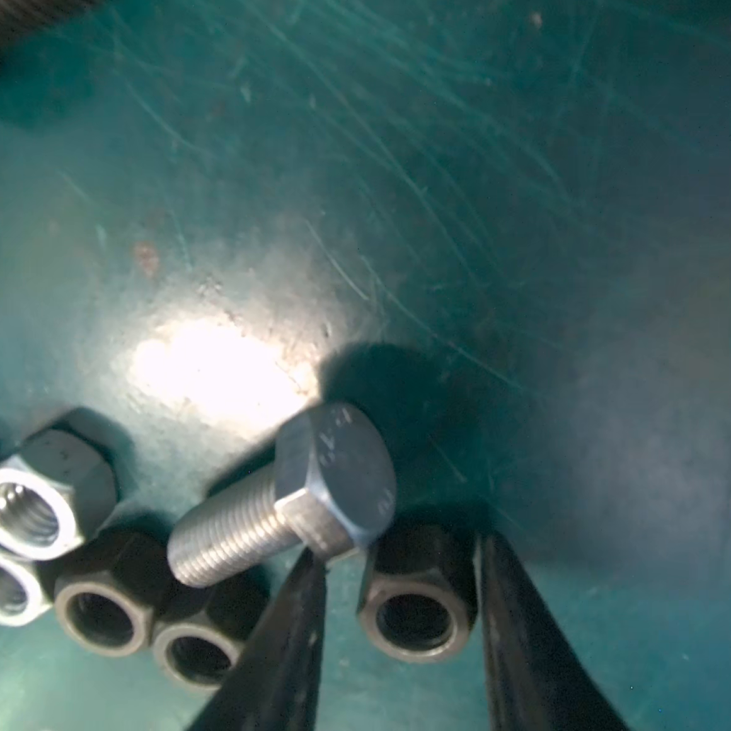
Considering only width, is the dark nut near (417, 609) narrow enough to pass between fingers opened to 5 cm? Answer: Yes
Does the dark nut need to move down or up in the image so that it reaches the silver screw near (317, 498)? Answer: Up
